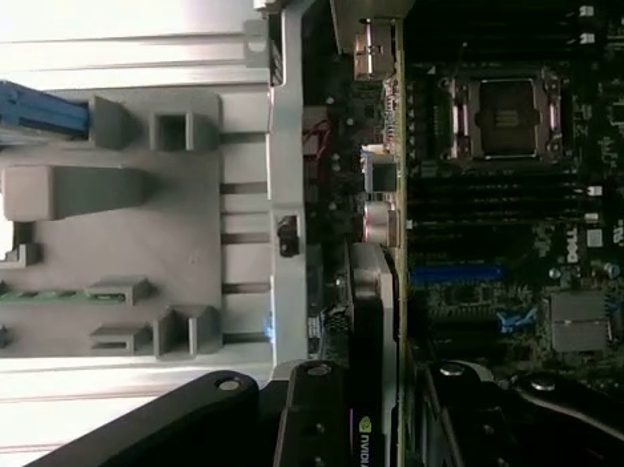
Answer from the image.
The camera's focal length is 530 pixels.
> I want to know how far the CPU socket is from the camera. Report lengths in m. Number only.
0.402
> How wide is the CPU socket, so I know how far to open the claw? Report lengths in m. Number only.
0.083
